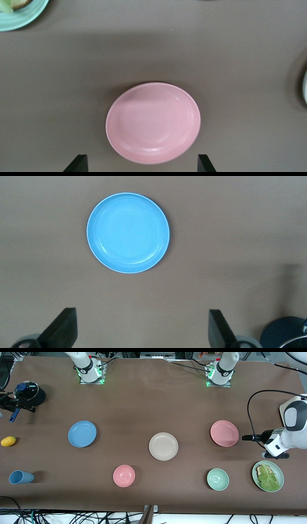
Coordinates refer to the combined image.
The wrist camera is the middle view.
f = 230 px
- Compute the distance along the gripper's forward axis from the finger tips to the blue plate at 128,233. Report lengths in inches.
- Estimated 15.6 inches.
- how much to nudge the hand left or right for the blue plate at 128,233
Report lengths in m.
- About 0.063 meters left, I think.
